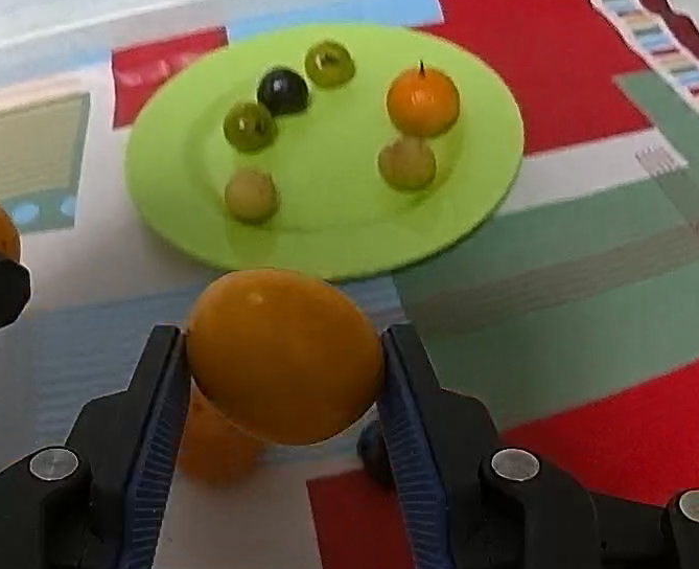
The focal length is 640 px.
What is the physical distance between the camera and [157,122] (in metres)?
0.360

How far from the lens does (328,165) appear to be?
347mm

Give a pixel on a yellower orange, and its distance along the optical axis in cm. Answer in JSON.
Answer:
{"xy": [286, 356], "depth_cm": 11.0}

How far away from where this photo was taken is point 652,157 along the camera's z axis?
13.42 inches

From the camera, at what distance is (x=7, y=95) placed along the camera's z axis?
40.7cm

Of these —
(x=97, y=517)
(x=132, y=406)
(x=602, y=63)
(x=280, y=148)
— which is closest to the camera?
(x=97, y=517)

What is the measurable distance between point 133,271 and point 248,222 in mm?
64

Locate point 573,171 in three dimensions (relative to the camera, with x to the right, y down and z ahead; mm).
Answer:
(125, -59, 337)

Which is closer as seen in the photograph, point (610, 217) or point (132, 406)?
point (132, 406)

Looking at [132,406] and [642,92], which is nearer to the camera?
[132,406]

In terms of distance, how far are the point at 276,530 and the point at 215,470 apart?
0.108ft

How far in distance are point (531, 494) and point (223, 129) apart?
311 millimetres

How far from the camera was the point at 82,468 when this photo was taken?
7.9cm

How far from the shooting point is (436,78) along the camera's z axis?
1.100 ft

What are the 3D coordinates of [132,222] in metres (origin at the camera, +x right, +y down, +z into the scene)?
(-0.117, -0.032, 0.334)

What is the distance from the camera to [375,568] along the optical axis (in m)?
0.217

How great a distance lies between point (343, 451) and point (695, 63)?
1.204 feet

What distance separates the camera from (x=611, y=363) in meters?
0.262
